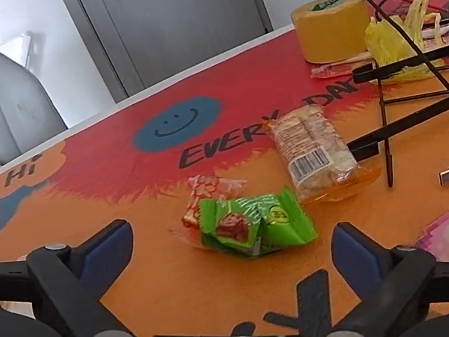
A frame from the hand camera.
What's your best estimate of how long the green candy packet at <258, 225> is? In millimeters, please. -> My estimate is 58 millimeters.
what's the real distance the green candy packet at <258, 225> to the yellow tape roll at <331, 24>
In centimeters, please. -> Around 23.6 centimeters, point to point.
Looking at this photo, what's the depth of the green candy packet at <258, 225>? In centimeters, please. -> I'd estimate 20.4 centimeters.
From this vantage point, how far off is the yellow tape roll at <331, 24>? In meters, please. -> Its depth is about 0.364 meters.
